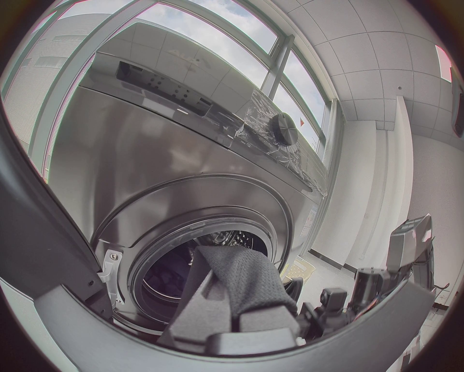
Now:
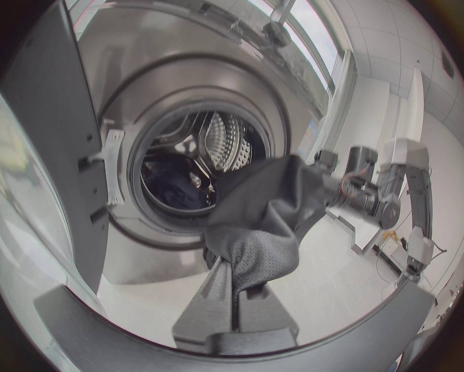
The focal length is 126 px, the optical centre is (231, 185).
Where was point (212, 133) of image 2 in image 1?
hidden
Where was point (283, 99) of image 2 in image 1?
[285, 200]
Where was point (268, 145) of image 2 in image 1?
[270, 245]
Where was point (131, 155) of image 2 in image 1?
[131, 272]
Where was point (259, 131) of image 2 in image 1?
[261, 236]
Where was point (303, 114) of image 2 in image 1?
[305, 204]
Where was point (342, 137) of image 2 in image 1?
[338, 186]
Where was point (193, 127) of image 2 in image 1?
hidden
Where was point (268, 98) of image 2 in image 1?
[270, 204]
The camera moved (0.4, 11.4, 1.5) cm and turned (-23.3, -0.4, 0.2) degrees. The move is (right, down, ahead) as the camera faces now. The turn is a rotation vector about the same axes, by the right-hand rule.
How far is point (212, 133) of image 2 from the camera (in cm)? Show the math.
In image 1: hidden, so can't triangulate
Depth by eye ~ 49.4 cm
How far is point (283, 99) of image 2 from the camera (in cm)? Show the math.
In image 1: (285, 200)
Lens distortion: too large to triangulate
Depth by eye ~ 22.3 cm
